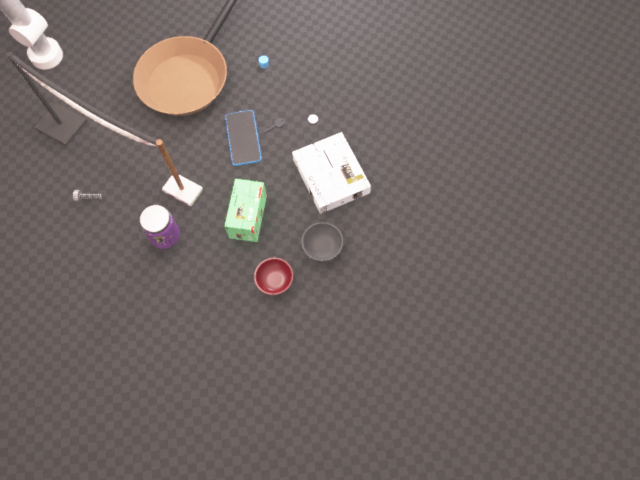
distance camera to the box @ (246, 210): 1.44 m
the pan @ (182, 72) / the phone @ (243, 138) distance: 0.27 m
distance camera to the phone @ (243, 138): 1.59 m
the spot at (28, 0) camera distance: 1.79 m
